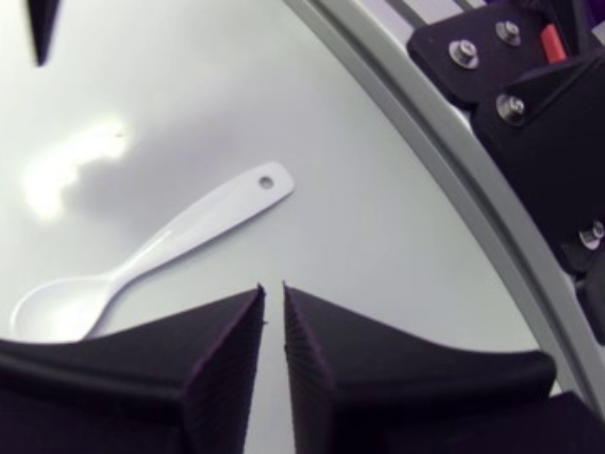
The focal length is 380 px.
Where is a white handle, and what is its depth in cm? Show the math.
Pixel: (260, 188)
Edges: (121, 265), (288, 172)
Size in the image = sqrt((288 - 121)^2 + (265 - 172)^2) = 191 px
Real size: about 7.9 cm
Distance = focal length * real size / size in the image = 380 * 7.9 / 191 = 15.7 cm
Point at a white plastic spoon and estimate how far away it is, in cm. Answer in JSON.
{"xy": [59, 309], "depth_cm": 13.1}
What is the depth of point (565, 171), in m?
0.105
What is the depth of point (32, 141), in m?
0.154
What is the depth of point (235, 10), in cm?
19.1
